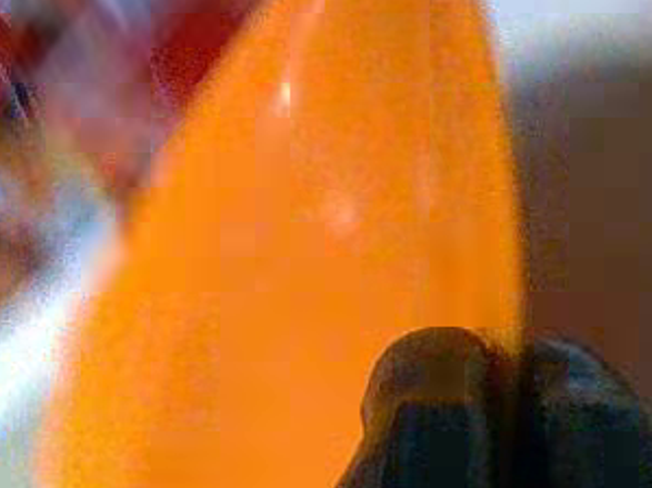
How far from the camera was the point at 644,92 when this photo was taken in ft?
0.53

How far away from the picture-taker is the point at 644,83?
16.3cm

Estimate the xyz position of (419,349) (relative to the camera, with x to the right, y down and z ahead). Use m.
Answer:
(0.009, 0.011, 0.087)

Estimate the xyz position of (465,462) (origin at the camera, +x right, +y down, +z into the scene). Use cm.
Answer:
(1.1, 1.7, 6.8)

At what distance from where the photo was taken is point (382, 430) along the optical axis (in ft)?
0.24

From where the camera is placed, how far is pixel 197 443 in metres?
0.22

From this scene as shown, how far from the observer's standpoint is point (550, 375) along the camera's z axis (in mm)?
80

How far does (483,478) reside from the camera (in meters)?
0.07

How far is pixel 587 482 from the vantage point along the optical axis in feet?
0.21

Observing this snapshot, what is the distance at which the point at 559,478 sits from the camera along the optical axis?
2.63 inches

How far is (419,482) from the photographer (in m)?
0.07
